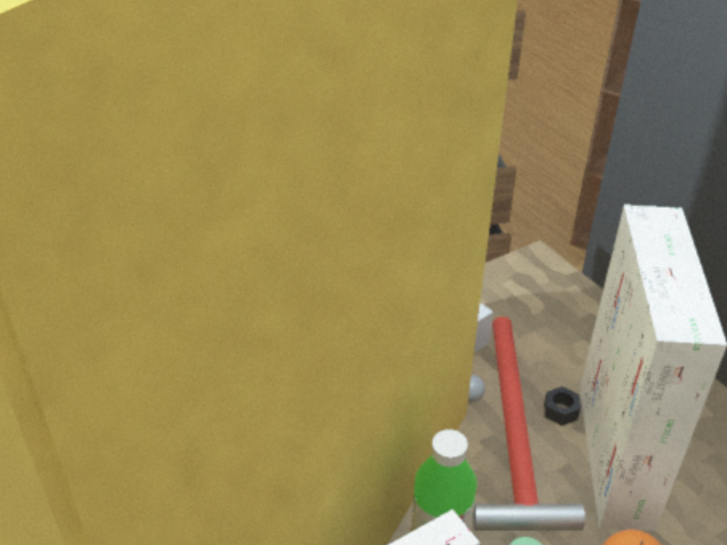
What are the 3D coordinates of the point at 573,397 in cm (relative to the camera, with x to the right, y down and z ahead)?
(24.2, 14.4, 99.3)

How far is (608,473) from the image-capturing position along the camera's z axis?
0.852 m

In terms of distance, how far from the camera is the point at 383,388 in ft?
2.301

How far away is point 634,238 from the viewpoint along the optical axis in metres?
0.818

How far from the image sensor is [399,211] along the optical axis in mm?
610

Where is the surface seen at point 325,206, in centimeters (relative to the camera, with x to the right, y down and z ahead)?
(-2.1, -3.7, 50.6)

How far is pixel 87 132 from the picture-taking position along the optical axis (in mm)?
320

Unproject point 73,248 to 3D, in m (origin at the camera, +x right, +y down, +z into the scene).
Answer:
(-0.105, -0.009, 0.332)

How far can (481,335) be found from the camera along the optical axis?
106.8 cm

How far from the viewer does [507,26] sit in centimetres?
69.0

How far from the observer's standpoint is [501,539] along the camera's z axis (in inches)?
34.28

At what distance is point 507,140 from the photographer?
2.792 metres
